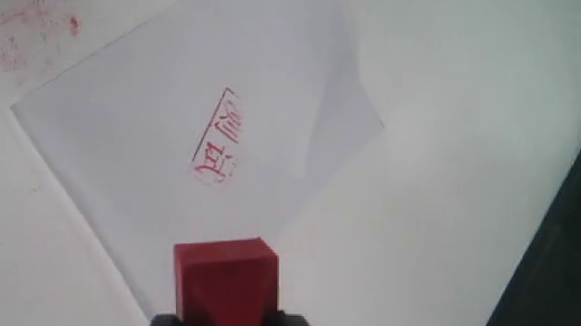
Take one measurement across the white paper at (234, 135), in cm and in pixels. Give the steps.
True span ≈ 10.1 cm
Edges: (156, 17), (290, 220)
Span in pixels = √((290 − 156)² + (220 − 17)²) = 243 px
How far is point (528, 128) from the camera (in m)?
0.364
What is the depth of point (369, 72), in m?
0.272
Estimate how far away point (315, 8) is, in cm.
25.0
